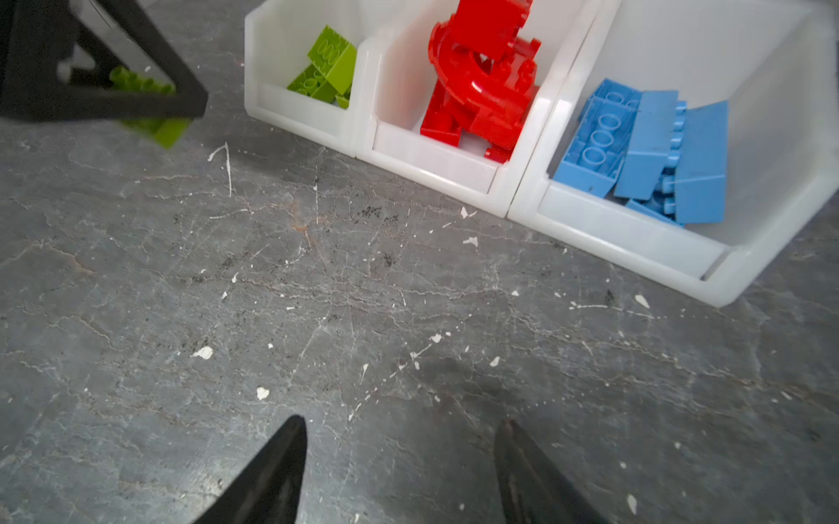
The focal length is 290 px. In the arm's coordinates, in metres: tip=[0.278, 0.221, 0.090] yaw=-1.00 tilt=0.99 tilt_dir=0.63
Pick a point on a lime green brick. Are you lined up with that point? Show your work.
Lime green brick: at (333, 53)
Going straight down, the gripper lands at: (412, 433)
Offset right in the image ≈ -0.059 m
Offset up in the image ≈ 0.269 m
Image right, in the arm's axes = (cos(yaw), sin(yaw)) = (cos(-1.00), sin(-1.00)) = (0.540, -0.841)
Image up, in the arm's axes = (-sin(yaw), cos(yaw)) = (0.841, 0.540)
Move = offset right * image right + offset up * image up = -0.059 * (0.540, -0.841) + 0.269 * (0.841, 0.540) = (0.194, 0.195) m
Target = tip + move = (0.278, 0.221) + (0.194, 0.195) = (0.472, 0.416) m
Length of the move = sqrt(0.194^2 + 0.195^2) = 0.275 m
Lined up (within 0.02 m)? 0.275 >= 0.02, so no
